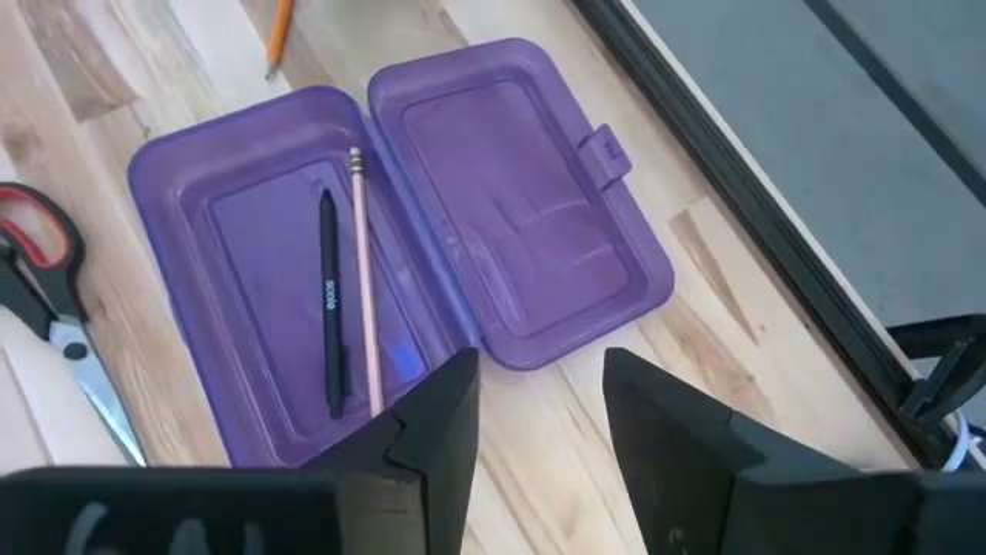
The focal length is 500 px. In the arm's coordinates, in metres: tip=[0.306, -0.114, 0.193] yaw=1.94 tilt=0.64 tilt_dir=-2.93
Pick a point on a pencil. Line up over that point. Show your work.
Pencil: pixel (375, 387)
Spot straight below the gripper: (473, 400)
Gap right in the image: about -0.059 m
Gap up in the image: about 0.007 m
Image right, in the arm's axes = (cos(yaw), sin(yaw)) = (cos(1.94), sin(1.94)) = (-0.361, 0.933)
Image up, in the arm's axes = (-sin(yaw), cos(yaw)) = (-0.933, -0.361)
Move = gap right * image right + gap up * image up = -0.059 * (-0.361, 0.933) + 0.007 * (-0.933, -0.361) = (0.015, -0.058) m
Goal = tip + move = (0.306, -0.114) + (0.015, -0.058) = (0.321, -0.172) m
Distance to move = sqrt(0.015^2 + (-0.058)^2) = 0.060 m
Lined up before moving (within 0.02 m)? 0.060 >= 0.02, so no
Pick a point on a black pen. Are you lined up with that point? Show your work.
Black pen: pixel (327, 208)
Spot straight below the gripper: (473, 400)
Gap right in the image: about -0.097 m
Gap up in the image: about 0.120 m
Image right, in the arm's axes = (cos(yaw), sin(yaw)) = (cos(1.94), sin(1.94)) = (-0.361, 0.933)
Image up, in the arm's axes = (-sin(yaw), cos(yaw)) = (-0.933, -0.361)
Move = gap right * image right + gap up * image up = -0.097 * (-0.361, 0.933) + 0.120 * (-0.933, -0.361) = (-0.077, -0.134) m
Goal = tip + move = (0.306, -0.114) + (-0.077, -0.134) = (0.229, -0.248) m
Distance to move = sqrt((-0.077)^2 + (-0.134)^2) = 0.155 m
Lined up (within 0.02 m)? 0.155 >= 0.02, so no
